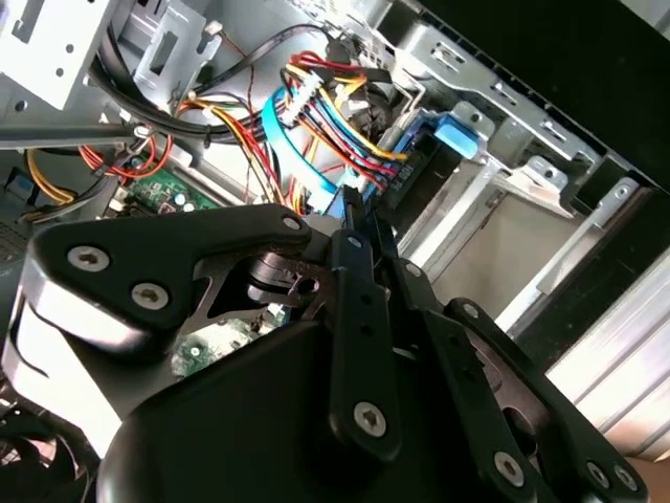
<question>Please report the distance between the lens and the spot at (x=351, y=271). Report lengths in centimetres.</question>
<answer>roughly 10.6 cm</answer>
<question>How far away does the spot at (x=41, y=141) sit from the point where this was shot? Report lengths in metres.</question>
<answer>roughly 0.208 m</answer>
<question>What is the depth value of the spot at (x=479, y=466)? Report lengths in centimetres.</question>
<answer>roughly 6.5 cm</answer>
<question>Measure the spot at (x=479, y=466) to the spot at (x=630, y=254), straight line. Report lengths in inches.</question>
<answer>roughly 4.9 in</answer>
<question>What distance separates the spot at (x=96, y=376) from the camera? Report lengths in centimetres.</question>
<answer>roughly 6.6 cm</answer>
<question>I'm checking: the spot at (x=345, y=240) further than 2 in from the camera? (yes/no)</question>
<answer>yes</answer>
